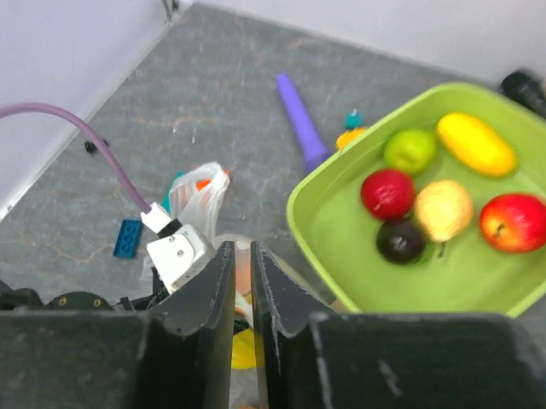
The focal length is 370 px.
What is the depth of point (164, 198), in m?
0.62
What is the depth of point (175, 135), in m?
0.68
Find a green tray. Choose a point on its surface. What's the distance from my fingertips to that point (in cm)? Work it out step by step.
Where the fingertips would meet: at (243, 248), depth ≈ 14.9 cm
Green tray: at (480, 279), depth ≈ 48.5 cm
Ahead = object depth − fingertip depth = 48.5 − 14.9 = 33.6 cm
Right of the fingertips ≈ 31.2 cm
Down from the fingertips ≈ 8.0 cm
Straight-line distance = √(ahead² + right² + down²) = √(33.6² + 31.2² + 8.0²) = 46.5 cm
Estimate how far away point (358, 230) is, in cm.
54.1
